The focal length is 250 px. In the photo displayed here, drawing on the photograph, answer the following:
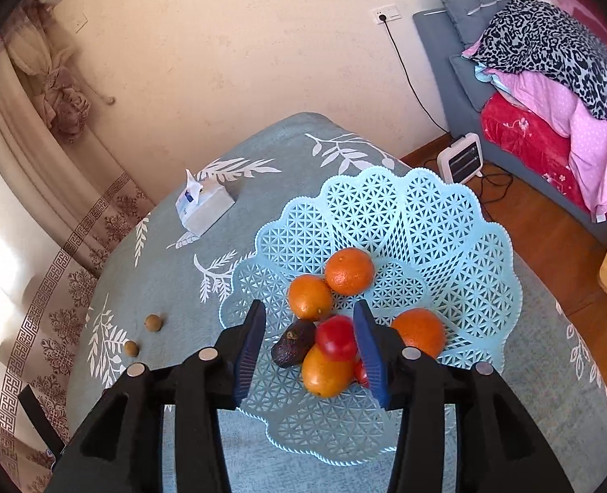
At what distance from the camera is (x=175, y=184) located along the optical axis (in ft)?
3.694

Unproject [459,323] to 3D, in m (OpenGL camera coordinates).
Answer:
(0.102, -0.051, -0.136)

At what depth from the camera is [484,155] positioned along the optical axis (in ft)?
3.518

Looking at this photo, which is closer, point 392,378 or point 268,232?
point 392,378

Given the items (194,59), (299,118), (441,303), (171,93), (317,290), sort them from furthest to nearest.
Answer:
(171,93) → (194,59) → (299,118) → (317,290) → (441,303)

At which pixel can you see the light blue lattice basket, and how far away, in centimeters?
(453,230), 15.9 centimeters

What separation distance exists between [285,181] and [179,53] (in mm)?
983

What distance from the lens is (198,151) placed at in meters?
1.068

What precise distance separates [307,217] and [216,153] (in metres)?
1.048

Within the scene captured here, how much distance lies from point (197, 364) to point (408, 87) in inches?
59.37

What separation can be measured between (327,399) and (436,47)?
1522mm

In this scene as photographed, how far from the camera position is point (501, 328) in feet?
0.310

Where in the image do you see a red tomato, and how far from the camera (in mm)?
(335, 338), 146 mm

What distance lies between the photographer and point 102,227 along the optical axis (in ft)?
2.441

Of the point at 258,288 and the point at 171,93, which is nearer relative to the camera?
the point at 258,288

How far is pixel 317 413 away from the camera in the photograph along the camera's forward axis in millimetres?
141

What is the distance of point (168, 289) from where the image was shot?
1.188 feet

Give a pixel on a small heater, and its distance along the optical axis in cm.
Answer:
(461,158), 101.0 cm

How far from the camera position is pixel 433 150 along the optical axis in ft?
4.411

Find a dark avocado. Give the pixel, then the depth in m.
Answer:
[293, 344], 0.164 m

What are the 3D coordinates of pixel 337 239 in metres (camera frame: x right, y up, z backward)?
(0.032, 0.006, -0.233)
